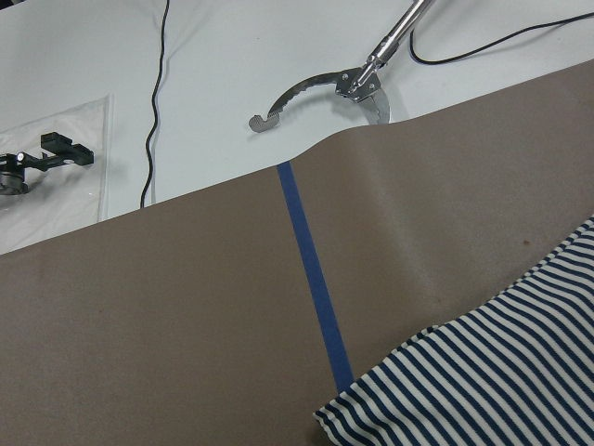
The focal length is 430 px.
The camera is separated from the spot at pixel 170,170 by 49.0 cm.
Measured from the camera, the spot at pixel 421,101 sits behind the spot at pixel 441,150 by 17.1 cm.
Looking through the camera, the spot at pixel 523,171 is about 27.0 cm away.
In terms of distance to the camera, between the spot at pixel 586,420 and the spot at pixel 280,72 the larger belongs to the spot at pixel 280,72.
The spot at pixel 159,27 lies at roughly 65.1 cm from the camera.
